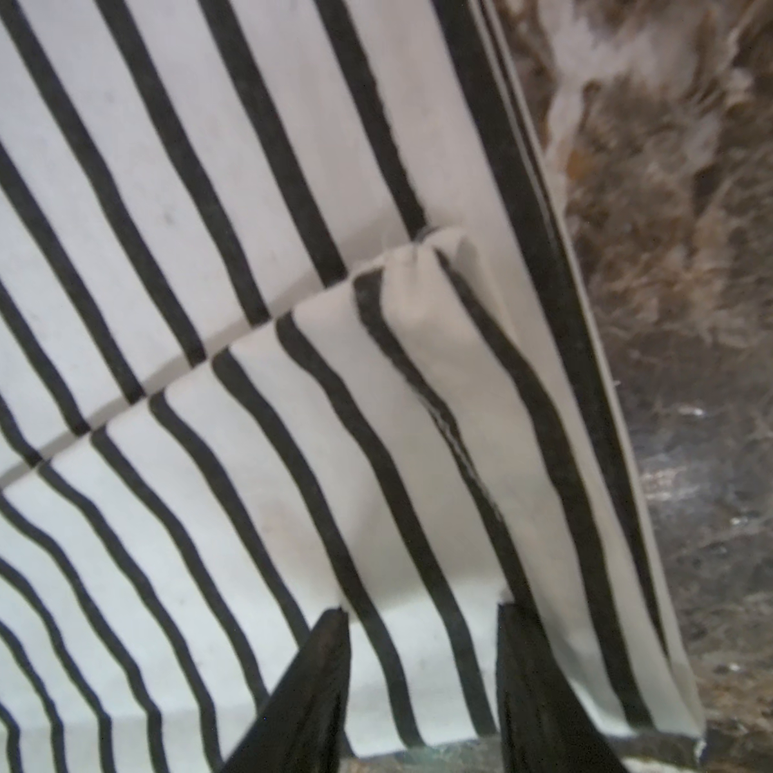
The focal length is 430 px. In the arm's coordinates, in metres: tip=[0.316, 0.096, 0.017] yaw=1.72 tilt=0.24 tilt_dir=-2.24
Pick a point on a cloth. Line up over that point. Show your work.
Cloth: pixel (116, 194)
Where the gripper would land: (429, 605)
Gap right in the image: about -0.062 m
Gap up in the image: about 0.084 m
Image right, in the arm's axes = (cos(yaw), sin(yaw)) = (cos(1.72), sin(1.72)) = (-0.149, 0.989)
Image up, in the arm's axes = (-sin(yaw), cos(yaw)) = (-0.989, -0.149)
Move = gap right * image right + gap up * image up = -0.062 * (-0.149, 0.989) + 0.084 * (-0.989, -0.149) = (-0.074, -0.074) m
New position = tip + move = (0.316, 0.096) + (-0.074, -0.074) = (0.242, 0.022) m
Distance to move = sqrt((-0.074)^2 + (-0.074)^2) = 0.105 m
Lined up before the move (within 0.02 m)? 0.105 >= 0.02, so no
